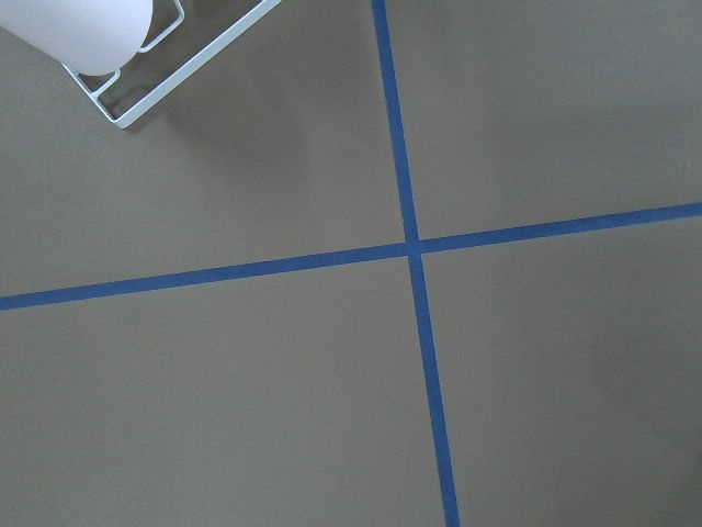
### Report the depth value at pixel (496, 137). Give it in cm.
37.7 centimetres

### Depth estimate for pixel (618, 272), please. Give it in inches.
14.5 inches

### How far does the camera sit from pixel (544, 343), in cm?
36.7 centimetres

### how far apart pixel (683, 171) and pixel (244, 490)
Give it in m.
0.395 metres

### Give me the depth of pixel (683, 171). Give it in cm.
37.1 centimetres

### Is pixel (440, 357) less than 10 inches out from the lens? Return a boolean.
False

